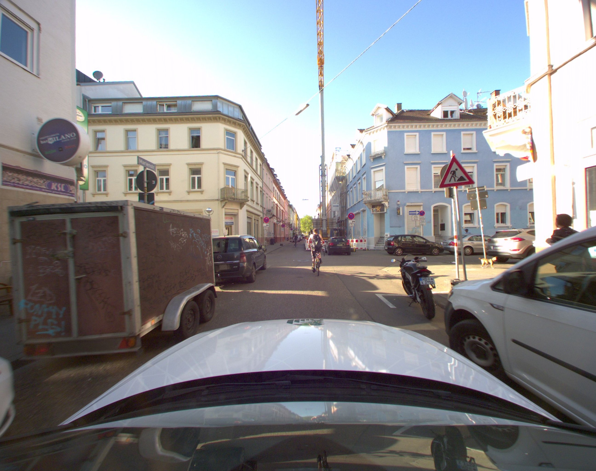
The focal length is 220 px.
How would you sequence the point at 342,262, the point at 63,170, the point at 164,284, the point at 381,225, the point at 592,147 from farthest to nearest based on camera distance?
the point at 381,225
the point at 342,262
the point at 63,170
the point at 592,147
the point at 164,284

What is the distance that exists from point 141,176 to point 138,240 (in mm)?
4237

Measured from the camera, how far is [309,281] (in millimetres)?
7320

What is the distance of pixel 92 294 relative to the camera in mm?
2627

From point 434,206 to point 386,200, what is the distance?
5.19 m

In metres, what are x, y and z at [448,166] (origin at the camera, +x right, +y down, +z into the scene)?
(3.59, -1.62, 5.45)

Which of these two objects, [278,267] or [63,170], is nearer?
[63,170]

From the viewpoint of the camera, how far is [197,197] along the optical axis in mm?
19694

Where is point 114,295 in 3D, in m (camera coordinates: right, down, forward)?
(-2.18, 0.71, 2.59)

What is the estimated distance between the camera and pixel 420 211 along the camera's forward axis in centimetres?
1700

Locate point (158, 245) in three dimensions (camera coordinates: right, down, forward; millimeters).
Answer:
(-1991, 156, 3085)

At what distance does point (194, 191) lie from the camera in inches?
771

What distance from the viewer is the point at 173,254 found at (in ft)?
11.3

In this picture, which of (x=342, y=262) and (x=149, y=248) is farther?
(x=342, y=262)

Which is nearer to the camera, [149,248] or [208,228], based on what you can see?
[149,248]

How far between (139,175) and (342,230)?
1225 inches

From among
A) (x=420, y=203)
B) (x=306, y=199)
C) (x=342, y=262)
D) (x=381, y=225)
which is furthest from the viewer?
(x=306, y=199)

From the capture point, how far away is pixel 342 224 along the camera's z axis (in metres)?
36.7

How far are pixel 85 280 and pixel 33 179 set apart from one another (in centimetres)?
449

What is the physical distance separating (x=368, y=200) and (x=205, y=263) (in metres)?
17.7

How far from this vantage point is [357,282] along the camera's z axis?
7147 millimetres

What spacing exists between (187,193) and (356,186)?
17.8 metres

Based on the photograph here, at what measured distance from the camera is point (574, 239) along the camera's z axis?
5.26 ft
